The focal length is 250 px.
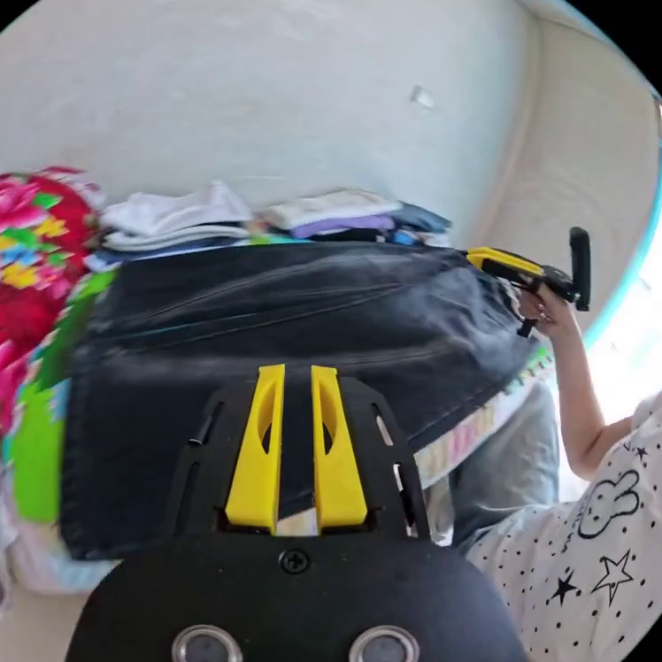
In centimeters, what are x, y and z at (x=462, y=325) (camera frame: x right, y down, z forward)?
(30.2, -2.0, 53.9)

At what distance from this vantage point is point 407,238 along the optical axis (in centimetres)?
102.0

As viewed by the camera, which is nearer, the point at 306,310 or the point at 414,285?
the point at 306,310

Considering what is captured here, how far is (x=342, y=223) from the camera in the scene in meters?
0.859

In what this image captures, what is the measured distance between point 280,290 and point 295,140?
0.834 meters

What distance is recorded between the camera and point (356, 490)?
0.063 meters

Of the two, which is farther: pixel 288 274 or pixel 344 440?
pixel 288 274

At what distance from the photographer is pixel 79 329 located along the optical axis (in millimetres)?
298

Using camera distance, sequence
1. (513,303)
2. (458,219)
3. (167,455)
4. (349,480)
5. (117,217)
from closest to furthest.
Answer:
1. (349,480)
2. (167,455)
3. (117,217)
4. (513,303)
5. (458,219)

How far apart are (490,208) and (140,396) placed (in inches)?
94.76

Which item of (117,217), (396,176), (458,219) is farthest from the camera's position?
(458,219)

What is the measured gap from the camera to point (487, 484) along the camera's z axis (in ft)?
1.650

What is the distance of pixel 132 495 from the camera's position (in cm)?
16.3

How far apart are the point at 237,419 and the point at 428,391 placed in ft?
1.172

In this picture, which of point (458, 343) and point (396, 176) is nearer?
point (458, 343)

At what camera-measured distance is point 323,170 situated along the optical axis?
1.043 metres

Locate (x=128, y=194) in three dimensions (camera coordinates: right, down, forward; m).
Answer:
(-0.743, -0.562, 0.683)

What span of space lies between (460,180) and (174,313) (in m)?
1.833

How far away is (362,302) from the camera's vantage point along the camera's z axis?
0.528 meters

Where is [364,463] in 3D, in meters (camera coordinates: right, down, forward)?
(0.011, 0.041, 0.072)

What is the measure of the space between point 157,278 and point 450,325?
64.6 centimetres

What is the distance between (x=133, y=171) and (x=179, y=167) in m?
0.182

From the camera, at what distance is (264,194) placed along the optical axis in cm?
99.1
